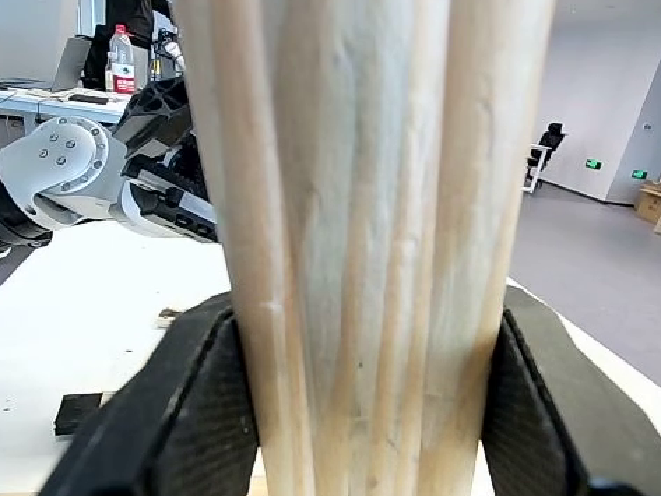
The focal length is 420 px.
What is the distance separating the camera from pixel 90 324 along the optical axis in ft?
1.477

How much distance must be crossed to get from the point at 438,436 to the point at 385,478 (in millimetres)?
13

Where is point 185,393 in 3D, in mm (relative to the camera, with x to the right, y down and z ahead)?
(-20, 20, 59)

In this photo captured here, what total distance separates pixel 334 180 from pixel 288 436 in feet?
0.163

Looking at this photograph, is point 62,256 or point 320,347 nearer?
point 320,347

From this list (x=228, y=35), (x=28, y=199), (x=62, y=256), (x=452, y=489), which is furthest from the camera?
(x=62, y=256)

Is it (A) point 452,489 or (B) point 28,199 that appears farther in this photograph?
(B) point 28,199

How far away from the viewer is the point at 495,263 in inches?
2.64

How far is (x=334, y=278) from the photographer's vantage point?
0.218 feet

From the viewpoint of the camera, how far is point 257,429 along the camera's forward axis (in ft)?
0.278

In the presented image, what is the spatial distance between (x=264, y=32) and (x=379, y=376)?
5.5 cm

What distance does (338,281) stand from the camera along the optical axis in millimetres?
67

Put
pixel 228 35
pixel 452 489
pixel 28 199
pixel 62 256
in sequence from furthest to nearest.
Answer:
pixel 62 256 → pixel 28 199 → pixel 452 489 → pixel 228 35

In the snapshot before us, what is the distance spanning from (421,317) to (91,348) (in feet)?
1.409

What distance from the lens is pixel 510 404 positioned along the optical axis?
0.063 meters

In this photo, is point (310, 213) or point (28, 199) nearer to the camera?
point (310, 213)

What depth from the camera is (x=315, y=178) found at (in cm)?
6.3

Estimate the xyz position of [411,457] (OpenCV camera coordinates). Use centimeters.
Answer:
(1.5, 3.9, 7.7)

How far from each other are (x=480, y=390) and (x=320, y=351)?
1.19 inches

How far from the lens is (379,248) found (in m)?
0.064

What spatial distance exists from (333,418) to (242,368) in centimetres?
1.9

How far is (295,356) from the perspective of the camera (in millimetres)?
73

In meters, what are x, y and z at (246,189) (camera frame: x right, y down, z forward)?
(-0.013, -0.009, 0.067)
